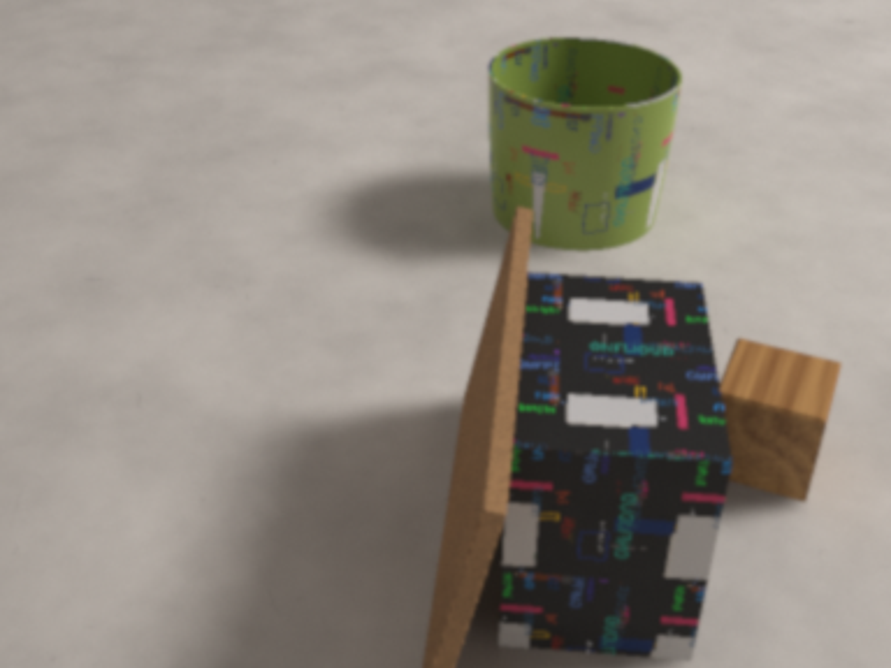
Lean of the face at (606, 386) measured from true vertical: 90 degrees
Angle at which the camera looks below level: 35 degrees
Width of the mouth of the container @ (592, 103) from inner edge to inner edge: 9.2 centimeters
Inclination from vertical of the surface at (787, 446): 0 degrees
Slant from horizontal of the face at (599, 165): 87 degrees
